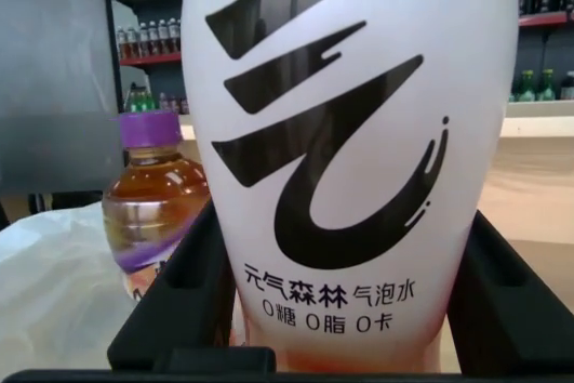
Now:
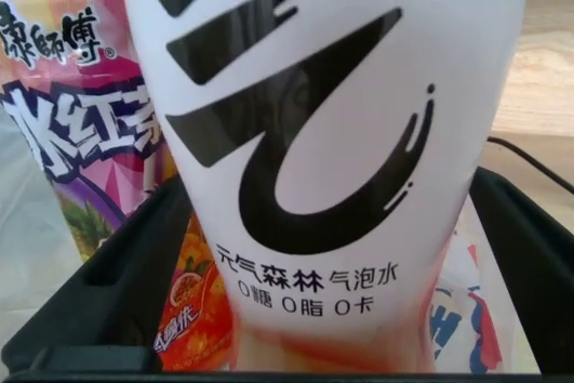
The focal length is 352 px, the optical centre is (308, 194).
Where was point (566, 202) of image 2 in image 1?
hidden
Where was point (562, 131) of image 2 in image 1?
hidden
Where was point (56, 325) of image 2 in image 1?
on the gripper
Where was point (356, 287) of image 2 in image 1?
moved
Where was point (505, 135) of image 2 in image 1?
hidden
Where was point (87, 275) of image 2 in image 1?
on the gripper
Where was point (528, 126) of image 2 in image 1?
hidden
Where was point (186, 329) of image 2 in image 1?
out of view
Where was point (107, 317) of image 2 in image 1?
on the gripper
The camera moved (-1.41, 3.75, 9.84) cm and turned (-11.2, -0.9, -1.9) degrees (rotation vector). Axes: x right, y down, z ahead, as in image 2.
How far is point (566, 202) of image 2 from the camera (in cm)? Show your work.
In image 1: hidden, so can't triangulate
Depth by eye ≈ 25.4 cm
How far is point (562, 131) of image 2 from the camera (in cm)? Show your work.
In image 1: hidden, so can't triangulate
Depth by eye ≈ 35.4 cm
